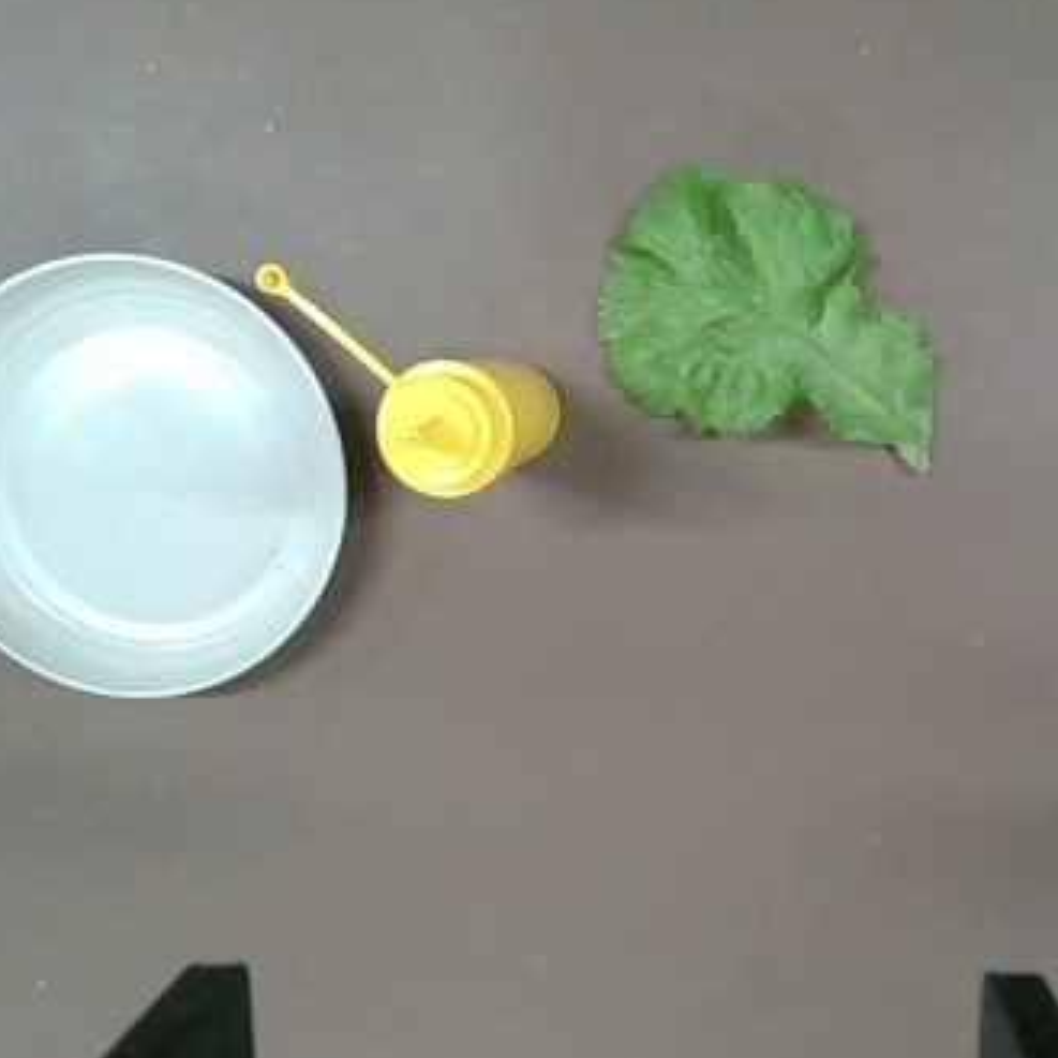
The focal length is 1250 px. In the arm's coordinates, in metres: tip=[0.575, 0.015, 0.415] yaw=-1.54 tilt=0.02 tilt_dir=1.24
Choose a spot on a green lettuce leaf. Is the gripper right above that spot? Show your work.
Green lettuce leaf: pixel (741, 316)
Spot straight below the gripper: (697, 580)
Error right in the picture ≈ 0.021 m
Error up in the picture ≈ 0.119 m
Picture right, in the arm's axes = (cos(yaw), sin(yaw)) = (cos(-1.54), sin(-1.54)) = (0.031, -1.000)
Picture up, in the arm's axes = (-sin(yaw), cos(yaw)) = (1.000, 0.031)
Move = error right × picture right + error up × picture up = 0.021 × (0.031, -1.000) + 0.119 × (1.000, 0.031) = (0.120, -0.017) m
New position = tip + move = (0.575, 0.015) + (0.120, -0.017) = (0.695, -0.002) m
Length of the move = √(0.120² + (-0.017)²) = 0.121 m
Lined up (within 0.02 m)? 0.121 ≥ 0.02, so no
